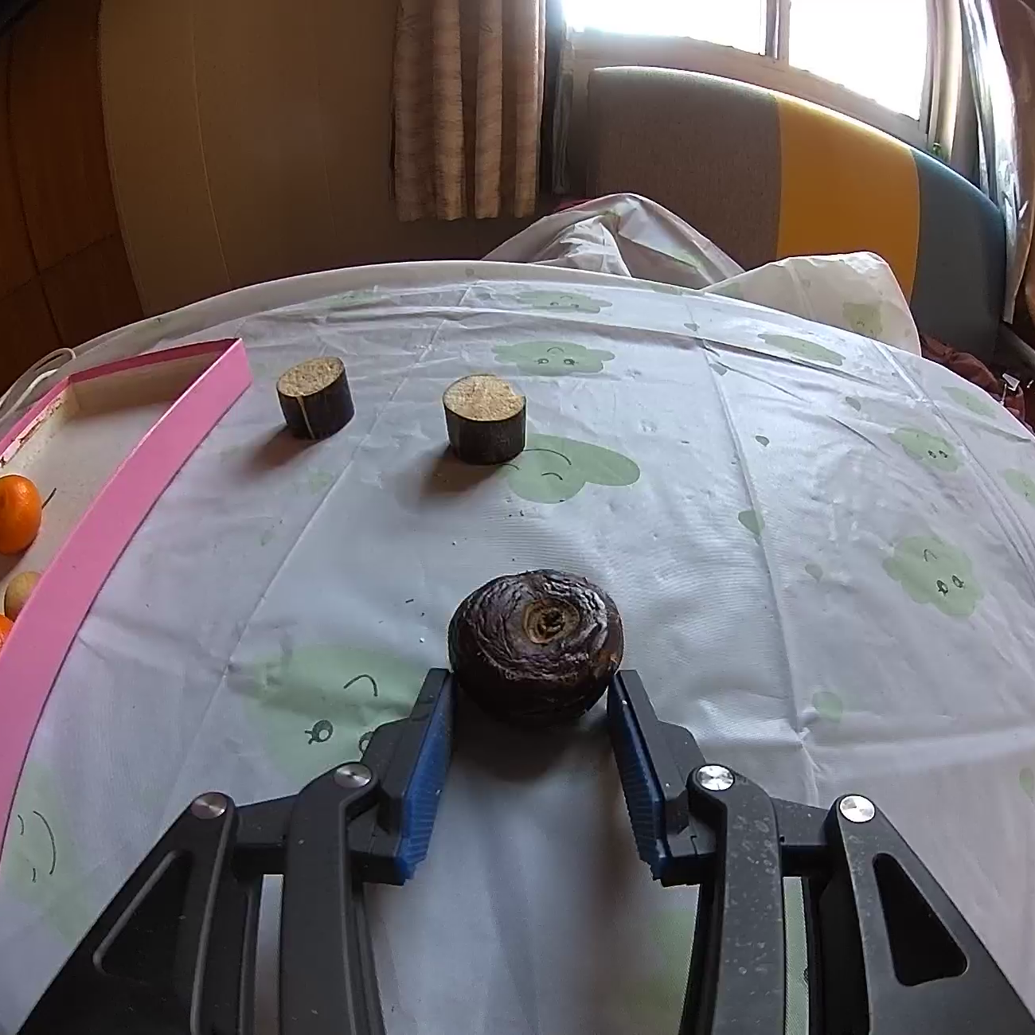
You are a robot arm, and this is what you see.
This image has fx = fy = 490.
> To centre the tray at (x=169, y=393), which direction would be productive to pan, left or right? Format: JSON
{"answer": "left"}
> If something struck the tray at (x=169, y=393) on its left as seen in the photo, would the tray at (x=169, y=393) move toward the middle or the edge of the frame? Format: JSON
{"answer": "the middle"}
